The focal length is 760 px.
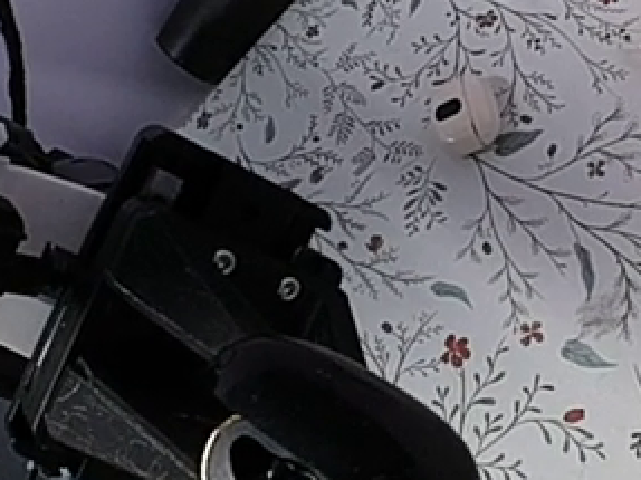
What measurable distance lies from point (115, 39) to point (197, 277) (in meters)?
0.56

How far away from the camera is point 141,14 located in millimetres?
666

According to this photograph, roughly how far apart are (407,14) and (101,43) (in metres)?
0.29

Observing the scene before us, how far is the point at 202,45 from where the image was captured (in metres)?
0.65

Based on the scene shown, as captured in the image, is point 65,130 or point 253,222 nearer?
point 253,222

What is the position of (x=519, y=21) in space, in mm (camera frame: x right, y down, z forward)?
(138, -149, 497)

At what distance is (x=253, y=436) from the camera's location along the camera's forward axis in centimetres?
13.4

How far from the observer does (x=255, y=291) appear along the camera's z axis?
0.19 meters

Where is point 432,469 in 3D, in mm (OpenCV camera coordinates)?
(16, 34, 109)

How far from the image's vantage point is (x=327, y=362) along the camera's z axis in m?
0.12

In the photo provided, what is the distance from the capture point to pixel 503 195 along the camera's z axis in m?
0.45

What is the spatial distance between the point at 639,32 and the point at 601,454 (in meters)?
0.26

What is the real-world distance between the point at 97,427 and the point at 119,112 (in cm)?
58.3

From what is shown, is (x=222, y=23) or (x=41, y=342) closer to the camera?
(x=41, y=342)

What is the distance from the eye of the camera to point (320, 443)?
11.7cm

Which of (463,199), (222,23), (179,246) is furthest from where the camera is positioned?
(222,23)

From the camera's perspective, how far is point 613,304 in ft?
1.27

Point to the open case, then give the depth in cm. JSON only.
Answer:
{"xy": [356, 436], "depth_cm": 11.6}
